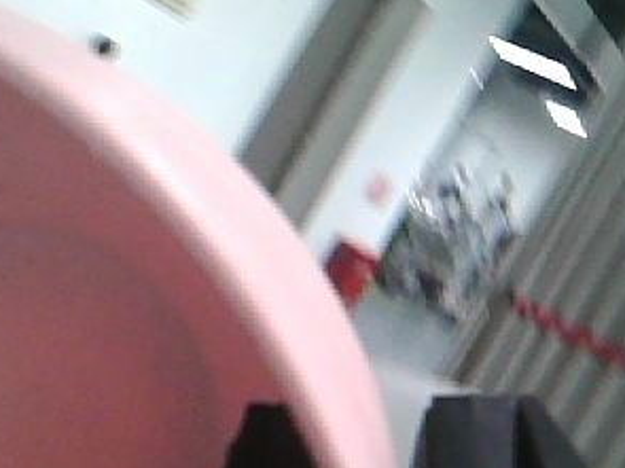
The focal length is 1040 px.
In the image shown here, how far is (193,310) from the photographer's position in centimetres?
14.9

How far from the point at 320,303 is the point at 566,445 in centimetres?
2.8

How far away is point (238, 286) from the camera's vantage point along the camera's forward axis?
0.280ft

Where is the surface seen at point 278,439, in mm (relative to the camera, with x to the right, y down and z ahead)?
(-3, 20, 105)

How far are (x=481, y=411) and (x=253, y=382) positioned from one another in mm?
45

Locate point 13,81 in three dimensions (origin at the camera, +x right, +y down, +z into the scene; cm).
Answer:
(-2.5, -1.3, 9.0)

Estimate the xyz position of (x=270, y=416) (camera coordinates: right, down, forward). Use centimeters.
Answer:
(-0.4, 1.9, 11.0)

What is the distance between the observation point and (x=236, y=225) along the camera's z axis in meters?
0.094

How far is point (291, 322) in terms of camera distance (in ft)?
0.296

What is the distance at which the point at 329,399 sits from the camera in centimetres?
9.0

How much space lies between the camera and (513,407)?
11.1 centimetres

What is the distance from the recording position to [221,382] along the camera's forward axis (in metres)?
0.151

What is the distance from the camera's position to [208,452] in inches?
6.10

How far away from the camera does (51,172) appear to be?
14.2cm
